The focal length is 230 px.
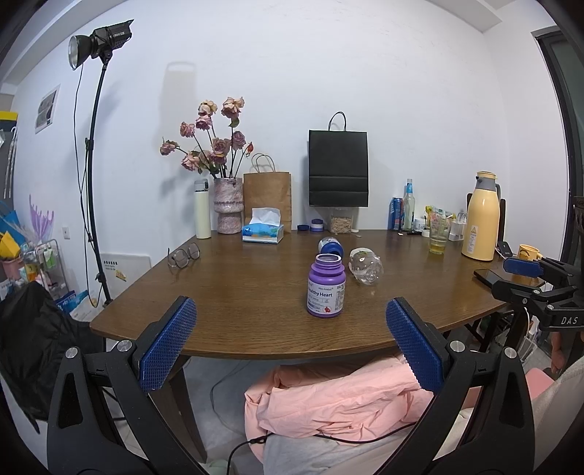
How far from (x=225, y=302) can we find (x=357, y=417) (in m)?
0.309

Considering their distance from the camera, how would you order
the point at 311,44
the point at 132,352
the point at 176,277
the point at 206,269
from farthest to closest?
the point at 311,44
the point at 206,269
the point at 176,277
the point at 132,352

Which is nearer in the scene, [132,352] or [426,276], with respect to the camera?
[132,352]

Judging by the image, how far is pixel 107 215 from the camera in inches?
38.43

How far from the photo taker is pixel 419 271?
21.32 inches

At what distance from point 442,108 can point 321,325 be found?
1370 mm

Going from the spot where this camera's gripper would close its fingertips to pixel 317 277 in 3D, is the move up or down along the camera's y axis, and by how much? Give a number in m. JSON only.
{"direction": "down", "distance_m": 0.035}

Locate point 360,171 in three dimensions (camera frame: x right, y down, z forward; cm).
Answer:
(29.0, -25.2, 88.0)

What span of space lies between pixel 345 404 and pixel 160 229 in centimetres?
110.8

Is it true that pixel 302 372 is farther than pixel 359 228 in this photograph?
No

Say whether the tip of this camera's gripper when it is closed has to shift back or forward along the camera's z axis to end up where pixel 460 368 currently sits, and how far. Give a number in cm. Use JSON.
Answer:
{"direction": "back", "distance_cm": 8.3}

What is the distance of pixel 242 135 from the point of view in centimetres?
78.7

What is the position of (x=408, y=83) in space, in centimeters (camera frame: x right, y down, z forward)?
(65.5, -82.2, 91.4)

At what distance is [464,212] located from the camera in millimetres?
1099

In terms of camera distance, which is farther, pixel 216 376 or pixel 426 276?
pixel 216 376

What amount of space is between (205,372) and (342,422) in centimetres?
101.1

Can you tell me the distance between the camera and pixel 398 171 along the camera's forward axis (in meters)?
1.024

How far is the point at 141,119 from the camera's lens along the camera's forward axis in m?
0.878

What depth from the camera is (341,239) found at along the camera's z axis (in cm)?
86.9

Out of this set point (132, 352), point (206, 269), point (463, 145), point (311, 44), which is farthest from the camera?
point (463, 145)

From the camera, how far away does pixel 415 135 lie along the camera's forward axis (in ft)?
3.227

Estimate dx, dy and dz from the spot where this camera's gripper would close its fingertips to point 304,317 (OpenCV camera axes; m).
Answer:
(0.025, 0.108, 0.230)

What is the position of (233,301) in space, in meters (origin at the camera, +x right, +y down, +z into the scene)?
(-0.107, 0.130, 0.405)

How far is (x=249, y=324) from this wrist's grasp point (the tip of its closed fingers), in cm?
24.2

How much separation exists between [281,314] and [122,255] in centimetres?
116.2

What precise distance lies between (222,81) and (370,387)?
48.09 inches

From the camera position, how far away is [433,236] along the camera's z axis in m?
0.684
